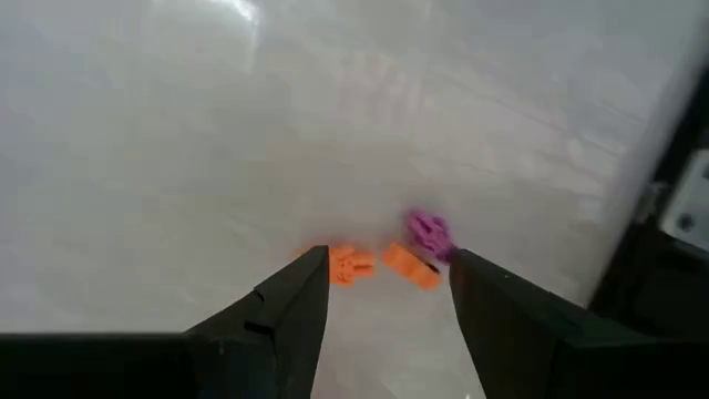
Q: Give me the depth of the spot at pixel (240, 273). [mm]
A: 158mm
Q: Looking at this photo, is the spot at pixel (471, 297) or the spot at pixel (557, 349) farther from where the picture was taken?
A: the spot at pixel (471, 297)
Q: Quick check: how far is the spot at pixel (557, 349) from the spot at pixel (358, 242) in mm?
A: 118mm
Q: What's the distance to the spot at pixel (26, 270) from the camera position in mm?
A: 132mm
